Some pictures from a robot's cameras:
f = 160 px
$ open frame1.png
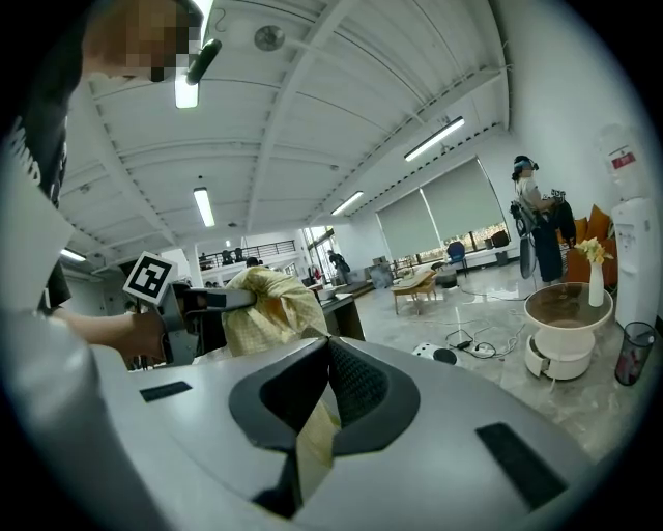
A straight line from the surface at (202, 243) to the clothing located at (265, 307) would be fourteen feet long.
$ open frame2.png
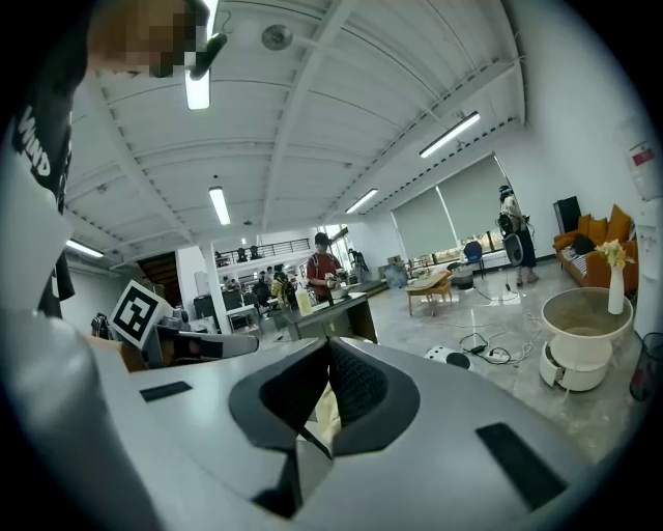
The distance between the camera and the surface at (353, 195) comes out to eleven feet.
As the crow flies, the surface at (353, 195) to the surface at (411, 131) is six feet.
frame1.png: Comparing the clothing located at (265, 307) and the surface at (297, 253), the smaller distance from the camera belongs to the clothing located at (265, 307).
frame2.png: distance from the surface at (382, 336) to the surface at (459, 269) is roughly seven feet
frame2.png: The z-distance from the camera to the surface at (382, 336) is six feet.
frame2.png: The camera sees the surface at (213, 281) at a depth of eleven feet.
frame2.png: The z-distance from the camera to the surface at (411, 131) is six feet.
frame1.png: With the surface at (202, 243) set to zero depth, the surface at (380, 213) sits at five feet.
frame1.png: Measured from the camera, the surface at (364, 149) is eight feet away.
